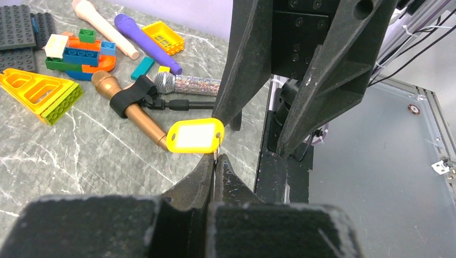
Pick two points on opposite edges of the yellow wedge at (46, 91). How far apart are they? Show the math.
Real size ~ 12.1 cm
Opposite edges: (21, 70), (68, 109)
Size in pixels = sqrt((68 - 21)**2 + (109 - 70)**2) = 61 px
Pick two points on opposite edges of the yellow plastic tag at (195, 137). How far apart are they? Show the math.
Real size ~ 2.1 cm
Opposite edges: (195, 119), (195, 153)
Size in pixels = 153 - 119 = 34 px
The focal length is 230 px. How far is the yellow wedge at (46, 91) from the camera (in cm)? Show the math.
Distance = focal length * real size / size in pixels = 230 * 12.1 / 61 = 45.6 cm
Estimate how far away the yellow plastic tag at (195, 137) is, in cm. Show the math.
Distance = focal length * real size / size in pixels = 230 * 2.1 / 34 = 14.2 cm
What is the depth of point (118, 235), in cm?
3.1
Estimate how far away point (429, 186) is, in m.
0.581
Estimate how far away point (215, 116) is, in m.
0.142
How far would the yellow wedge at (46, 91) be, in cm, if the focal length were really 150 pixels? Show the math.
Distance = focal length * real size / size in pixels = 150 * 12.1 / 61 = 29.8 cm
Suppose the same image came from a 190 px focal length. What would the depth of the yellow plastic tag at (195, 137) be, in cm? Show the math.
Distance = focal length * real size / size in pixels = 190 * 2.1 / 34 = 11.7 cm
